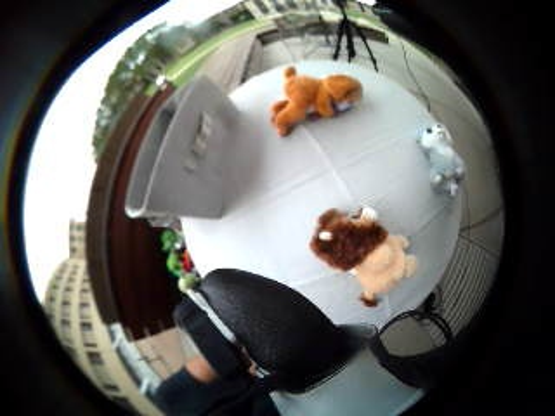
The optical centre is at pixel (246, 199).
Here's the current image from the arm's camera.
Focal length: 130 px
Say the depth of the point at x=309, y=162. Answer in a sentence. From where the picture was taken, the point at x=309, y=162 is about 216 millimetres away.
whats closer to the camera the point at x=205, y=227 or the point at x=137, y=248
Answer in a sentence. When the point at x=205, y=227 and the point at x=137, y=248 are compared by distance to the camera, the closer is the point at x=205, y=227.
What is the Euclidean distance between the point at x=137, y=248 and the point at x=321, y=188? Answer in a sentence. Measured point to point, the point at x=137, y=248 and the point at x=321, y=188 are 1167 millimetres apart.
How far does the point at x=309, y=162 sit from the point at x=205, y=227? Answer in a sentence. Measured point to point, the point at x=205, y=227 and the point at x=309, y=162 are 261 millimetres apart.
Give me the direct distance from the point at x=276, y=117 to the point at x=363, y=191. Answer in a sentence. The 3D distance between the point at x=276, y=117 and the point at x=363, y=191 comes to 201 millimetres.
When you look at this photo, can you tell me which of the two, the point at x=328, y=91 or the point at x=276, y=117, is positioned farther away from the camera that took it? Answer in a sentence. As for the point at x=328, y=91 and the point at x=276, y=117, the farther away is the point at x=276, y=117.
